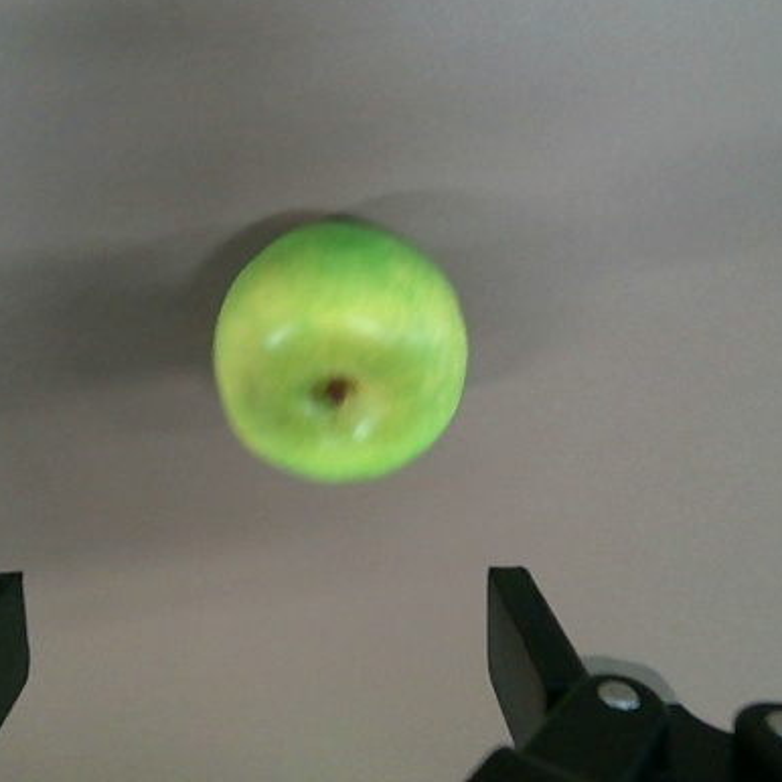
Operator: need width of the round green apple
[A] 3 inches [B] 6 inches [C] 2 inches
Robot: [A] 3 inches
Operator: How much distance separates the camera from the round green apple?
[A] 4 inches [B] 9 inches [C] 6 inches
Robot: [B] 9 inches
